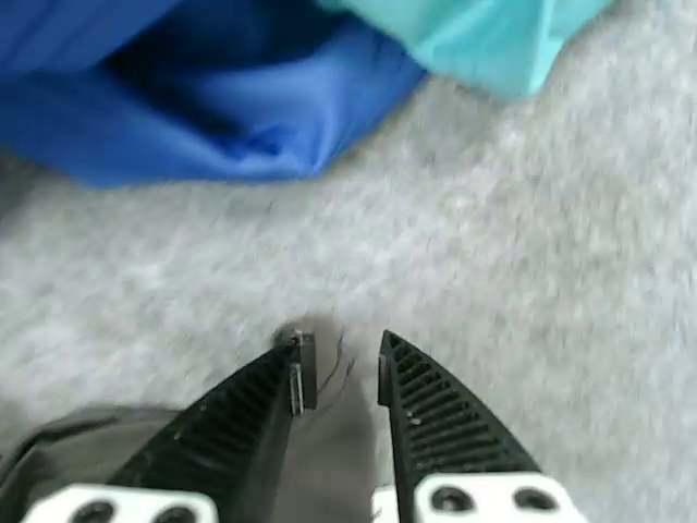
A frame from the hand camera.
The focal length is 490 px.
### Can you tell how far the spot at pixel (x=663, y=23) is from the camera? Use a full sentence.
Looking through the camera, the spot at pixel (x=663, y=23) is about 15.5 cm away.

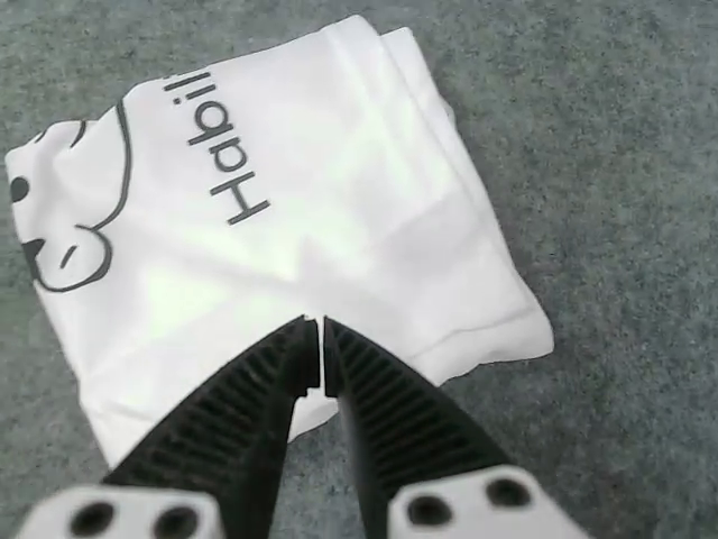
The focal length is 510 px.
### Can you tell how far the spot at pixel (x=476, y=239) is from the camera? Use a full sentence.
Looking through the camera, the spot at pixel (x=476, y=239) is about 18.5 cm away.

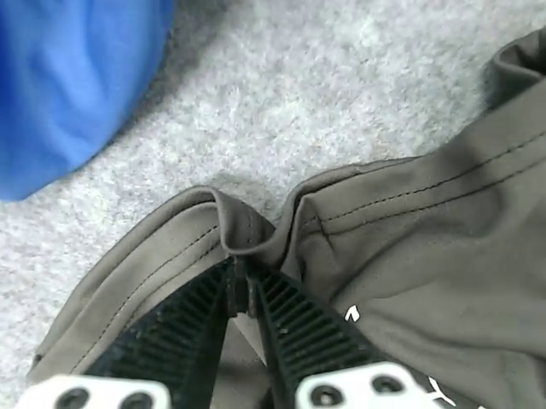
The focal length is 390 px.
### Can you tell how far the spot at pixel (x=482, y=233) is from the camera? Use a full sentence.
Looking through the camera, the spot at pixel (x=482, y=233) is about 10.7 cm away.

